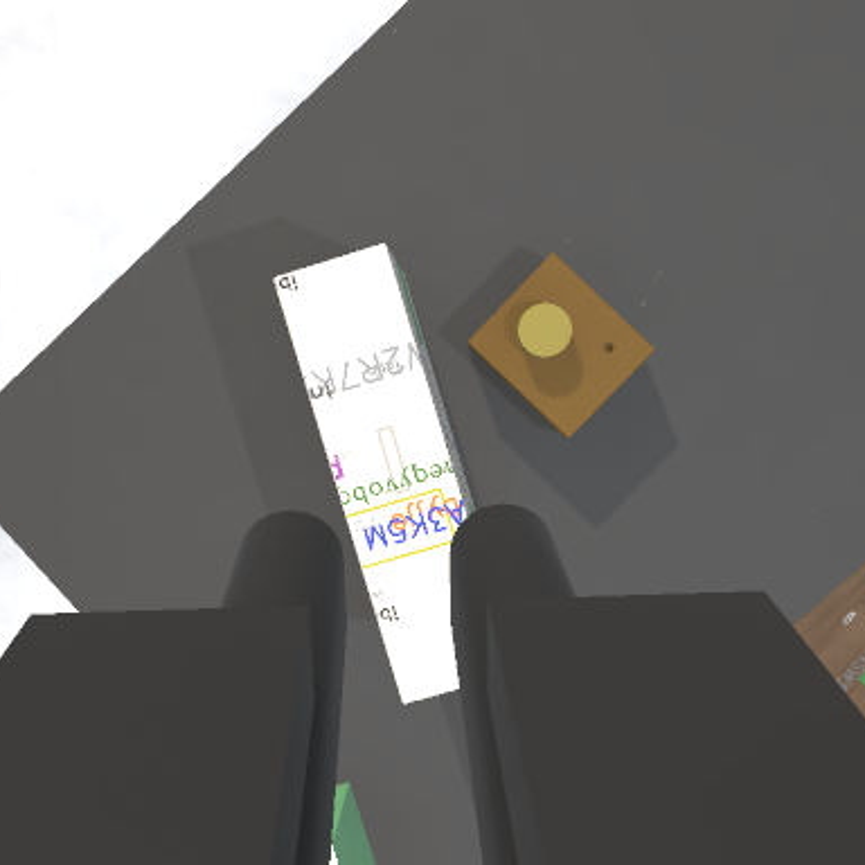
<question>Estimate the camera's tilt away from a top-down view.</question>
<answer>4 deg</answer>
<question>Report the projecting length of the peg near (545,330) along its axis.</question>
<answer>14 mm</answer>
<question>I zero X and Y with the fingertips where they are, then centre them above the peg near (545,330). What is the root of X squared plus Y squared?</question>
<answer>59 mm</answer>
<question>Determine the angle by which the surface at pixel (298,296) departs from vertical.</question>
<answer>90 deg</answer>
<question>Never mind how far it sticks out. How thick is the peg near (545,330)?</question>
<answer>22 mm</answer>
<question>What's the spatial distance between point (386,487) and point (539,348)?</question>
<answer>106 mm</answer>
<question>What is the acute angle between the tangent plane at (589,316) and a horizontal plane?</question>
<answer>0 deg</answer>
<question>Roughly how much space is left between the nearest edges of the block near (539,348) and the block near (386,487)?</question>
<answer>19 mm</answer>
